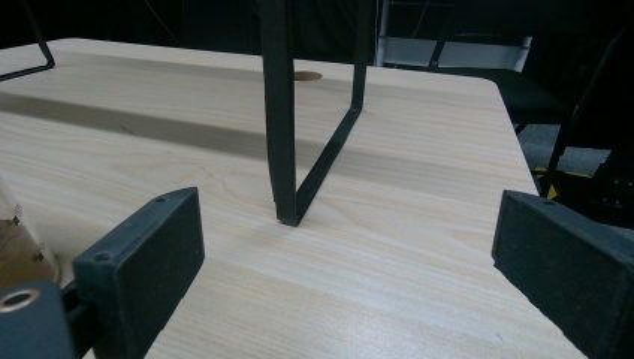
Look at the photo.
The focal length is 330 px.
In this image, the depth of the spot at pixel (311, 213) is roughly 8 cm.
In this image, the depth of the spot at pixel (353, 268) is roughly 7 cm.
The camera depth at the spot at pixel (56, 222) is 8 cm.
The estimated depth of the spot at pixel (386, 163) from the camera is 11 cm.
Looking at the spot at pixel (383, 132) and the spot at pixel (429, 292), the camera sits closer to the spot at pixel (429, 292).
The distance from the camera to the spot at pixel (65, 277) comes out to 6 cm.
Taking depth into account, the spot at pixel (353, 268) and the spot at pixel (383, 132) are 7 cm apart.
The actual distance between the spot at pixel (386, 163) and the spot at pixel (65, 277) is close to 9 cm.
